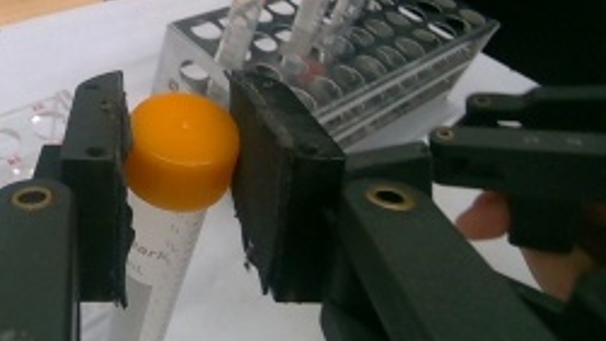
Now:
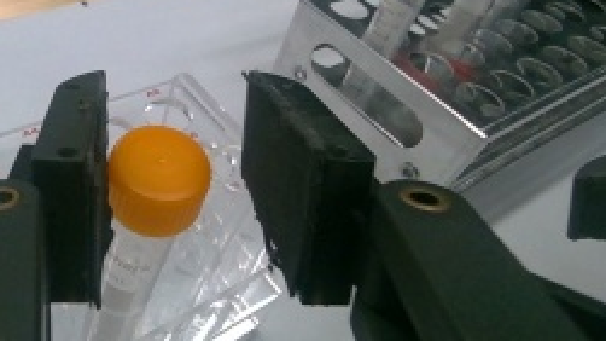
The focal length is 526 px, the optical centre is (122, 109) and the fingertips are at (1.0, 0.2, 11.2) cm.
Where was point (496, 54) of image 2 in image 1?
[319, 64]
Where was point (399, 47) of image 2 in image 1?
[245, 61]
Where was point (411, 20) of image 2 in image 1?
[249, 41]
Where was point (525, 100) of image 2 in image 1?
[333, 99]
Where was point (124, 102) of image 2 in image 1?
[14, 117]
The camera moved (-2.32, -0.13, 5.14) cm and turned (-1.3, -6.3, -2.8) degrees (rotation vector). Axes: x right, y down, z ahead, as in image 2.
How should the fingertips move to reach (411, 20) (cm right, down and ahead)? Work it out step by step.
In image 1: (249, 41)
Lens distortion: small
With the camera's turn undone = (249, 41) rotated by (1.3, 6.3, 2.8) degrees = (316, 34)
Parallax in x = 316 - 411 = -95 px
Pixels from centre = 316 - 122 = 194 px
Depth = (focal length * move right - pixels from centre * move ahead) / parallax = (526 * (-2.32) - 194 * 5.14) / (-95) = (-1220.32 - 997.16) / (-95) = -2217.48 / (-95) = 23.3 cm
Right of the camera = (x - centre x) * depth / focal length = (411 - 122) * 23.3 / 526 = 12.8 cm
Down from the camera = (y - centre y) * depth / focal length = (20 - 109) * 23.3 / 526 = -3.9 cm
Offset = (right, down, depth) - fingertips = (12.8, -3.9, 23.3) - (1.0, 0.2, 11.2) = (11.8, -4.1, 12.1) cm
Between the fingers? no
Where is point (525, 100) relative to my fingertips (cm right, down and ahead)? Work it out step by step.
In image 1: (333, 99)
Lens distortion: small
With the camera's turn undone = (333, 99) rotated by (1.3, 6.3, 2.8) degrees = (404, 99)
Parallax in x = 404 - 525 = -121 px
Pixels from centre = 404 - 122 = 282 px
Depth = (focal length * move right - pixels from centre * move ahead) / parallax = (526 * (-2.32) - 282 * 5.14) / (-121) = (-1220.32 - 1449.48) / (-121) = -2669.8 / (-121) = 22.1 cm
Right of the camera: about 17.1 cm
Down from the camera: about -0.4 cm
Offset = (right, down, depth) - fingertips = (17.1, -0.4, 22.1) - (1.0, 0.2, 11.2) = (16.1, -0.6, 10.9) cm
Between the fingers? no
